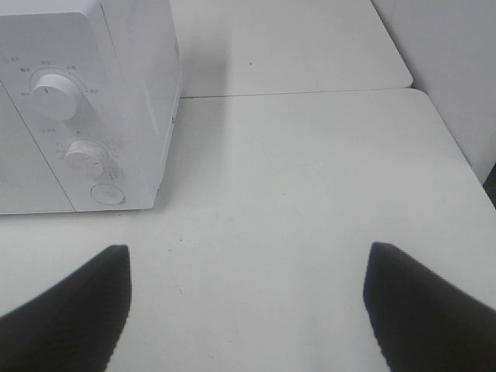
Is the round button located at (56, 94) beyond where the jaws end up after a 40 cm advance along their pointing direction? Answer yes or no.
no
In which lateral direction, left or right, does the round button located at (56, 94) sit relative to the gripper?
left
